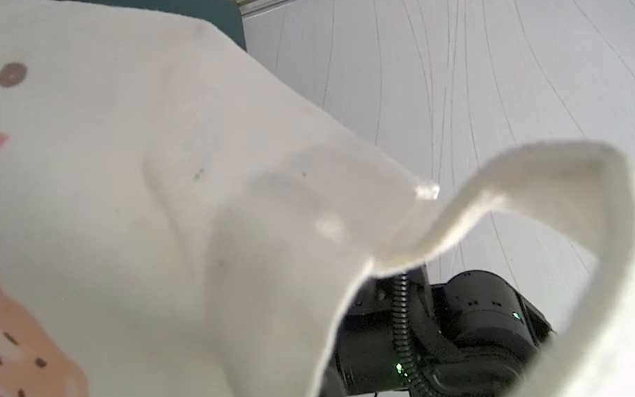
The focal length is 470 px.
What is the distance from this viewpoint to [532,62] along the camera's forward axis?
689 mm

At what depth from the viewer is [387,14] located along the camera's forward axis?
0.752 m

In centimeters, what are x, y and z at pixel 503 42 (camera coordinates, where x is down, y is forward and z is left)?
(-22.5, 70.1, -28.4)

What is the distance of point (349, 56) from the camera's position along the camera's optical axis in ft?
2.515

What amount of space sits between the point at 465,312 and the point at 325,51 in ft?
1.805

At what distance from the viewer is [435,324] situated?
305 mm

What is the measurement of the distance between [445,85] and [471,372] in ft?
1.676

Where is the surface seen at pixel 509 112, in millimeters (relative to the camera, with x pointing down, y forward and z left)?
(-123, 698, -286)

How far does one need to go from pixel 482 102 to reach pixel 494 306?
449mm

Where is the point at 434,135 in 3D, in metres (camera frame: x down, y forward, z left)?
(-0.095, 0.728, -0.181)

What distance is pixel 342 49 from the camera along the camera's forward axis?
76.9 centimetres

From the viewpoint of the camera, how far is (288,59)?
2.610 ft

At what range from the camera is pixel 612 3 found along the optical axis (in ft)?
2.168

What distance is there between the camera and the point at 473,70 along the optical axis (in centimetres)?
71.3

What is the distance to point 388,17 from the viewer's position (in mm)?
751
